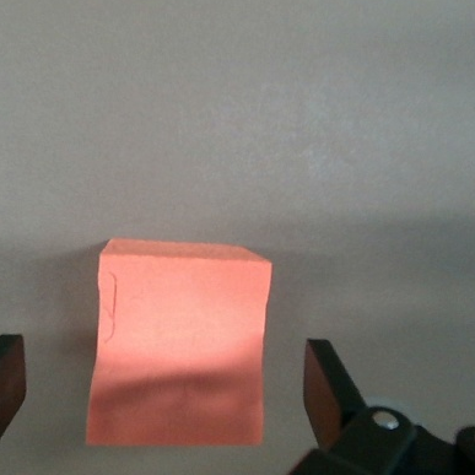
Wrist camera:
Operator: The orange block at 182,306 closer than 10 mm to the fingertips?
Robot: No
